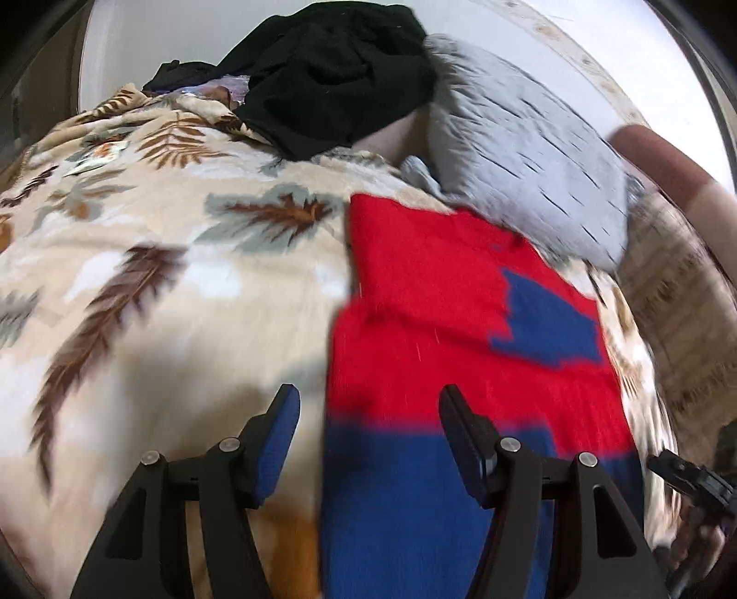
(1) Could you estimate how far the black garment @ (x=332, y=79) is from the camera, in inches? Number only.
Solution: 12.7
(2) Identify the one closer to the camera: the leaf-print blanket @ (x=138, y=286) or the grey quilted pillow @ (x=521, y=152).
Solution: leaf-print blanket
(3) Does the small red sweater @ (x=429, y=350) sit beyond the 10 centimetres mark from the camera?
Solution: yes
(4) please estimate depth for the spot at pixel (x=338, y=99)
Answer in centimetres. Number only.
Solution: 33.8
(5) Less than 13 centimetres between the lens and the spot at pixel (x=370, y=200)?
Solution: no
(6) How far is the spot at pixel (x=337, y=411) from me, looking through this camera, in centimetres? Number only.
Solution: 15.9
